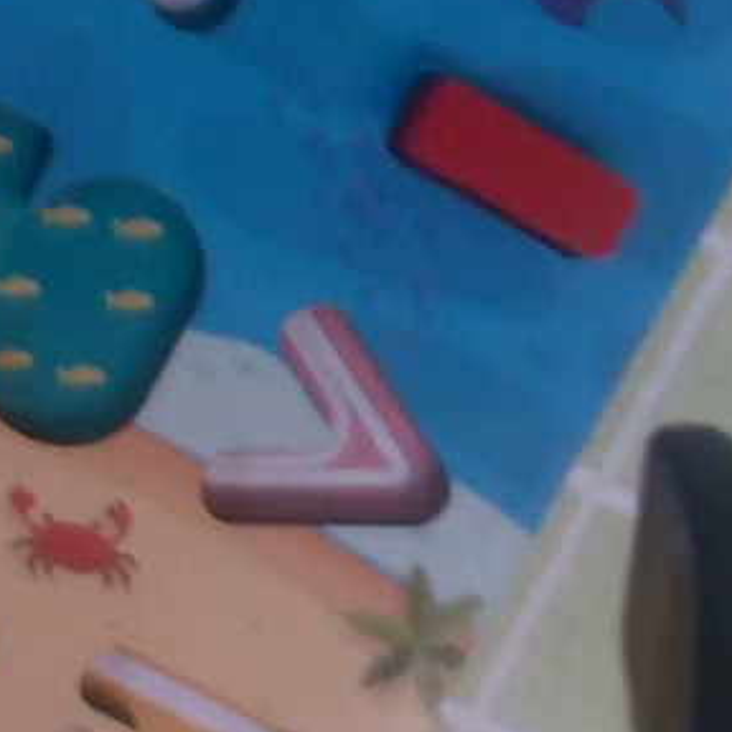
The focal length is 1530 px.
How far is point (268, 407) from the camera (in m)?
0.227
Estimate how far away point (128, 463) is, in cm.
22.6
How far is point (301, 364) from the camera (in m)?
0.226
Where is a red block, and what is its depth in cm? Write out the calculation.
Pixel: (463, 138)
Edges: (404, 105), (626, 230)
Size in the image = √((626 − 404)² + (230 − 105)²) = 255 px
Real size ≈ 3.7 cm
Distance = focal length × real size / size in the image = 1530 × 3.7 / 255 = 22.2 cm
